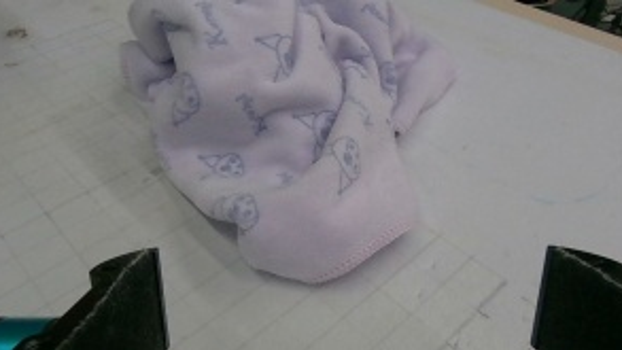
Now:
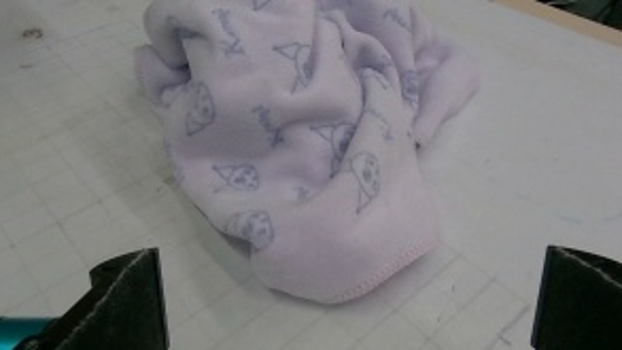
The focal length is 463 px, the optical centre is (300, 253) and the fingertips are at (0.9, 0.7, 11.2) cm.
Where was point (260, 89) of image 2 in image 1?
[244, 78]
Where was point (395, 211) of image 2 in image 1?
[376, 193]
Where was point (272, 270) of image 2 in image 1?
[258, 251]
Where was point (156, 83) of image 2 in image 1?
[141, 78]
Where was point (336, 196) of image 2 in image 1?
[318, 178]
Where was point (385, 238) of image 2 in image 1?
[366, 219]
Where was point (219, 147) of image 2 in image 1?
[205, 136]
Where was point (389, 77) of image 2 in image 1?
[368, 67]
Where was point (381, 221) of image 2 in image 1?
[362, 203]
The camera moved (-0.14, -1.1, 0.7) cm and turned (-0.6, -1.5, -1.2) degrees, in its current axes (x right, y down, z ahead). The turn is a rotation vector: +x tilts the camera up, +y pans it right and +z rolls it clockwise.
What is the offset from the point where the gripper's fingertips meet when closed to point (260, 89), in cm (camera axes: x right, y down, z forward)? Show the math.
Match in image 1: (244, 78)
Lens distortion: small
Corrected for the turn = (244, 78) rotated by (0.6, 1.5, 1.2) degrees = (260, 72)
Disparity in y = 72 − 89 = -17 px
Pixels from centre = 72 − 253 = -181 px
Depth = (focal length × move down − pixels from centre × move ahead) / disparity = (463 × (-1.1) − (-181) × 0.7) / (-17) = (-509.3 − (-126.7)) / (-17) = -382.6 / (-17) = 22.5 cm
Right of the camera = (x − centre x) × depth / focal length = (260 − 300) × 22.5 / 463 = -1.9 cm
Down from the camera = (y − centre y) × depth / focal length = (89 − 253) × 22.5 / 463 = -8.0 cm
From the fingertips = (right, down, depth) − fingertips = (-1.9, -8.0, 22.5) − (0.9, 0.7, 11.2) = (-2.8, -8.7, 11.3) cm
Would closing now pinch that exact spot? no
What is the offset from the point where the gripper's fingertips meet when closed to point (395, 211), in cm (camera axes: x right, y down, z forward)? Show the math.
Match in image 1: (376, 193)
Lens distortion: small
Corrected for the turn = (376, 193) rotated by (0.6, 1.5, 1.2) degrees = (390, 190)
Disparity in y = 190 − 211 = -21 px
Pixels from centre = 190 − 253 = -63 px
Depth = (focal length × move down − pixels from centre × move ahead) / disparity = (463 × (-1.1) − (-63) × 0.7) / (-21) = (-509.3 − (-44.1)) / (-21) = -465.2 / (-21) = 22.2 cm
Right of the camera = (x − centre x) × depth / focal length = (395 − 300) × 22.2 / 463 = 4.6 cm
Down from the camera = (y − centre y) × depth / focal length = (211 − 253) × 22.2 / 463 = -2.0 cm
From the fingertips = (right, down, depth) − fingertips = (4.6, -2.0, 22.2) − (0.9, 0.7, 11.2) = (3.7, -2.7, 11.0) cm
Would closing now pinch that exact spot? no
